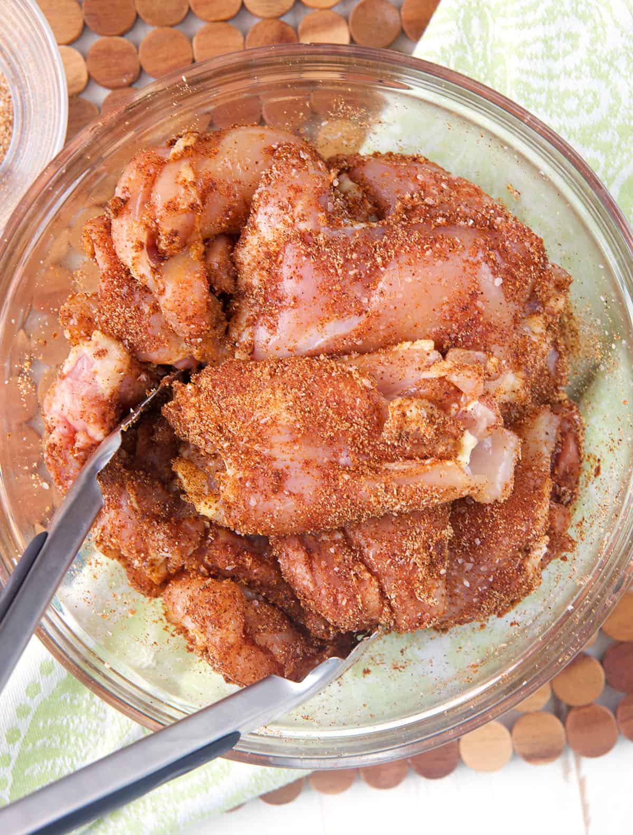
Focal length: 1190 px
| the seasoned chicken piece at pixel (319, 448) vs the spot at (602, 592) closest | The seasoned chicken piece at pixel (319, 448). |
| the round wooden bead at pixel (270, 34) camera distance | 53.2 cm. |
| the round wooden bead at pixel (270, 34) ↔ the seasoned chicken piece at pixel (319, 448) distance | 22.2 cm. |
